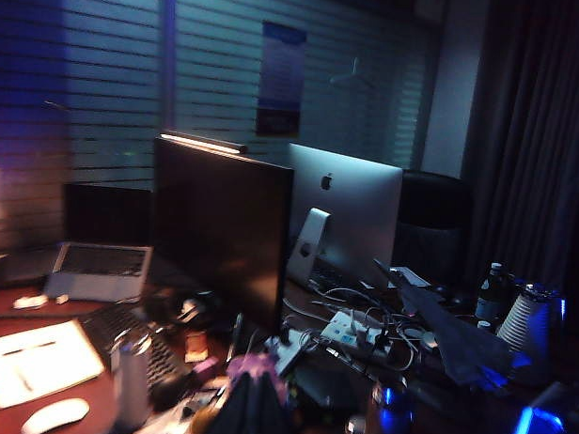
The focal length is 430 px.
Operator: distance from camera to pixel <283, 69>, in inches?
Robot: 88 in
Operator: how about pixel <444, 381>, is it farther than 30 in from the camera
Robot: yes
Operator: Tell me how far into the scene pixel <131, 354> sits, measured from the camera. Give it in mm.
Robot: 876 mm
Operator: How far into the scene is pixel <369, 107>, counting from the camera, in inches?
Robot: 110 in
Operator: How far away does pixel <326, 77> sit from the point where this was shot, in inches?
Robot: 97 in
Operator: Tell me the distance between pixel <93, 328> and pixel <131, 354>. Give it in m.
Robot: 0.47 m
